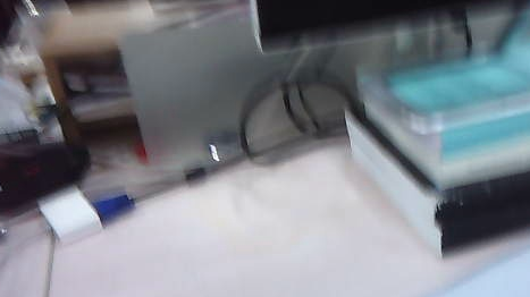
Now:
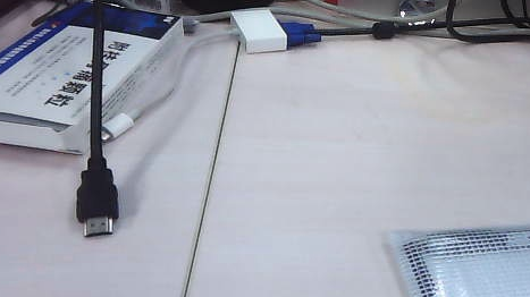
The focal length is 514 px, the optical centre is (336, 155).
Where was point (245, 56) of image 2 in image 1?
[62, 249]
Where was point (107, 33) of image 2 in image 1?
out of view
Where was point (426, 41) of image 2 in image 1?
[237, 175]
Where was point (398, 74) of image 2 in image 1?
[214, 220]
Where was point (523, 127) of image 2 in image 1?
[326, 239]
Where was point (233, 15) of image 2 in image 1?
[42, 211]
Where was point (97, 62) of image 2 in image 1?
out of view
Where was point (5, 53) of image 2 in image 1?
out of view
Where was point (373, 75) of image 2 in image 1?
[190, 229]
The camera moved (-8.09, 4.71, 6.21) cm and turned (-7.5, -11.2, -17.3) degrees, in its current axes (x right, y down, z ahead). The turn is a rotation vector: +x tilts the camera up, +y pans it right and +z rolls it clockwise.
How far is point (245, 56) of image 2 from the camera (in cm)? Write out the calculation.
Same point in image 1: (62, 249)
Lens distortion: small
Corrected for the turn = (62, 249) rotated by (7.5, 11.2, 17.3) degrees = (176, 113)
Parallax in x = 176 - 245 = -69 px
Pixels from centre = 176 - 336 = -160 px
Depth = (focal length * move right - pixels from centre * move ahead) / parallax = (514 * (-8.09) - (-160) * 6.21) / (-69) = (-4158.26 - (-993.6)) / (-69) = -3164.66 / (-69) = 45.9 cm
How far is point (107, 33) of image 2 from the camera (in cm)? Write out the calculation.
Same point in image 1: out of view, so can't triangulate
Estimated depth ~ 41.5 cm
